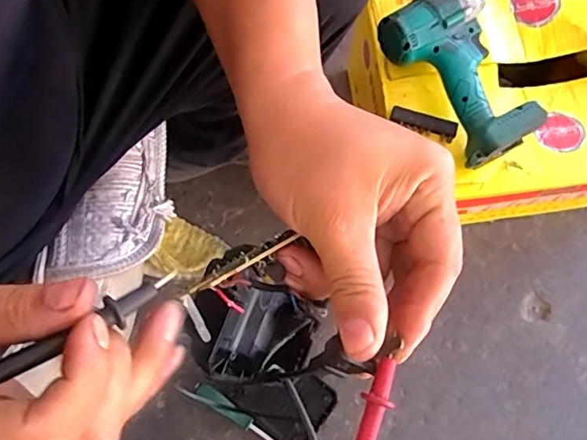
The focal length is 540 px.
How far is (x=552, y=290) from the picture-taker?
76.1 cm

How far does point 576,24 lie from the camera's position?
62.3 cm

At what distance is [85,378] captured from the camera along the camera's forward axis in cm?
18.3

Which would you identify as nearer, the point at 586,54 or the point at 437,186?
the point at 437,186

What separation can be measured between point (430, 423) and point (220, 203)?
0.42 m

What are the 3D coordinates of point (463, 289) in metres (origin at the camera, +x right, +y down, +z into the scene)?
(0.238, 0.097, 0.757)

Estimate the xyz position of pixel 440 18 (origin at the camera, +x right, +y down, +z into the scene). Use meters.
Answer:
(0.152, -0.209, 0.560)

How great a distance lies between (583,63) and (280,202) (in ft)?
1.84

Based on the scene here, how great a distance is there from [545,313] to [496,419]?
0.526 ft

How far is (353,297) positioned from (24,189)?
239 millimetres

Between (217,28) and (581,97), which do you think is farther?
(581,97)

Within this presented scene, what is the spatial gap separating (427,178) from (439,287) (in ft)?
0.15

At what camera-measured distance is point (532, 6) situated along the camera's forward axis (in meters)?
0.63

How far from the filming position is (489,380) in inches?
28.87

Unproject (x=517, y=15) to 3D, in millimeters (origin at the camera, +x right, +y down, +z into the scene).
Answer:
(264, -241, 637)

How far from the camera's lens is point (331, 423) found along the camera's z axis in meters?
0.73

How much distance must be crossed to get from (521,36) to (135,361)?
1.957 ft

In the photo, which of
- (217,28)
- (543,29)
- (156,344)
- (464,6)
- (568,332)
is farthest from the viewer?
(568,332)

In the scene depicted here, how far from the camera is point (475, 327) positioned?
0.75 metres

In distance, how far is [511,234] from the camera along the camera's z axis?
0.78 m

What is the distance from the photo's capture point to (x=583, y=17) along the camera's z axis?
24.48 inches

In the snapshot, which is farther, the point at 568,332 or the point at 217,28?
the point at 568,332

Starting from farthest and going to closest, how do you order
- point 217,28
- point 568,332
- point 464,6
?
point 568,332
point 464,6
point 217,28
